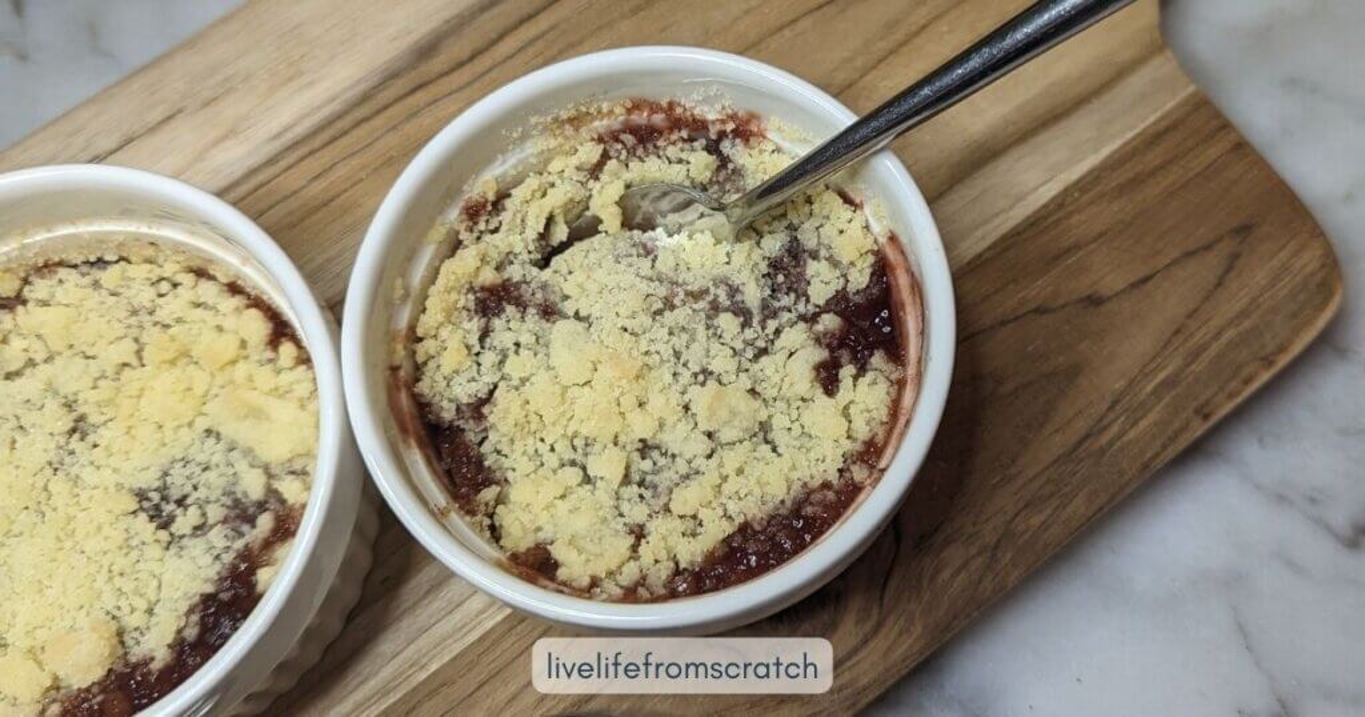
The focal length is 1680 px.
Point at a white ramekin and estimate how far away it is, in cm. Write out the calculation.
Location: (412, 260)
Edge pixels: (347, 320), (953, 325)
Apparent span = √((953 - 347)² + (325 - 320)²) = 606 px
True span ≈ 10.0 cm
Depth = focal length × true span / apparent span = 1680 × 10.0 / 606 = 27.7 cm
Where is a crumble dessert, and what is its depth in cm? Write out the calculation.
Location: (655, 363)
Edge pixels: (412, 345), (912, 379)
Apparent span = √((912 - 412)² + (379 - 345)²) = 501 px
True span ≈ 8.4 cm
Depth = focal length × true span / apparent span = 1680 × 8.4 / 501 = 28.2 cm
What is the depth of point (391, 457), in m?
0.271
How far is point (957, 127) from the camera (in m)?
0.317
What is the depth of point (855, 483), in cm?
27.5
